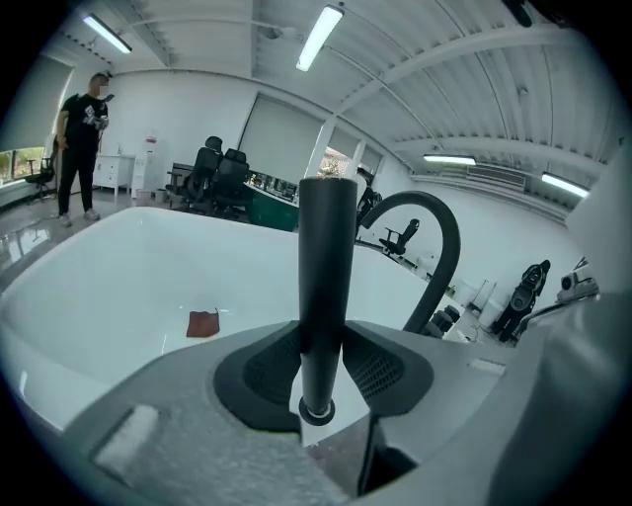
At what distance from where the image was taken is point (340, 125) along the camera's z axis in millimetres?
2715

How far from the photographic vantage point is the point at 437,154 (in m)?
2.187

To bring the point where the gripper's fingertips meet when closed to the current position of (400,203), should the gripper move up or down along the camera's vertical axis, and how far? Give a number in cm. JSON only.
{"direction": "up", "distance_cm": 13.5}

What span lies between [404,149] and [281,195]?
10.003ft

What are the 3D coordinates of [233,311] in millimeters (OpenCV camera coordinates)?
(-407, 308, 637)

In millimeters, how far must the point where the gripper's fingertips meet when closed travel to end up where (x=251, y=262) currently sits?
644

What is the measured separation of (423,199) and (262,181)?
10.988ft

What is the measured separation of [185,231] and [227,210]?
65.51 inches

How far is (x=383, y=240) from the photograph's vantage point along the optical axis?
10.259 feet

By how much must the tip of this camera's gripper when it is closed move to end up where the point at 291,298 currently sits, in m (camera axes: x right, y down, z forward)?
(-0.146, 0.222, 0.673)

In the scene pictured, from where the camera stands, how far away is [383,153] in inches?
128.54

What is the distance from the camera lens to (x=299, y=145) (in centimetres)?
278.3

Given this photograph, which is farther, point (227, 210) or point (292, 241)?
point (227, 210)

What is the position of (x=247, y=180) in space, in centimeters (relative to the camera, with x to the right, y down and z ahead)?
(-148.6, -146.5, 284.2)

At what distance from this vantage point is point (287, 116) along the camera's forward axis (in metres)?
2.426

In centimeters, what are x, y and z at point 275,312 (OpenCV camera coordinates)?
(-22.6, 34.5, 74.7)

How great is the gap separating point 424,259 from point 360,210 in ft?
6.038

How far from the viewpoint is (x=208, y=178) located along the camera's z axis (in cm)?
159.9

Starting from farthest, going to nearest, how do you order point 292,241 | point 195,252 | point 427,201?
point 292,241 > point 195,252 > point 427,201

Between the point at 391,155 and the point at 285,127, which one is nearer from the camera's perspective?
the point at 285,127

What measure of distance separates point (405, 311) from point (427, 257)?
3.148 meters

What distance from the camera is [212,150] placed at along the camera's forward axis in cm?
140.8

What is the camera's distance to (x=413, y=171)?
145.07 inches

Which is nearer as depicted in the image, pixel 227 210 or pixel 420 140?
pixel 227 210

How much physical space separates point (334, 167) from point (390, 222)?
7.536ft

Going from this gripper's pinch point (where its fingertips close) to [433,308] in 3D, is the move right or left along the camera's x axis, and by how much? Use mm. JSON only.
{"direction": "right", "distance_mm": 131}

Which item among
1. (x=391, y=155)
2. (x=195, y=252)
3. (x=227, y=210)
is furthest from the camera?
(x=391, y=155)
